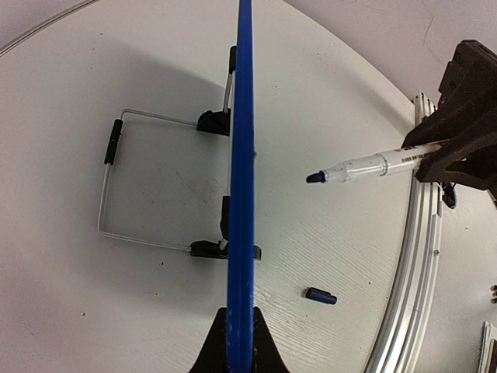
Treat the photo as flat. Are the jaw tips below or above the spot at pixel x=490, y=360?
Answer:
above
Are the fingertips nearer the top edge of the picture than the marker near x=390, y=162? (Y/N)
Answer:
N
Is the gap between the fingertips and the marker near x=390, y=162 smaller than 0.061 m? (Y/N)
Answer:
N
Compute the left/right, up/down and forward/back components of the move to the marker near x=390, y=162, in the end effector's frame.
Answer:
0.059 m to the right, 0.053 m up, 0.026 m forward
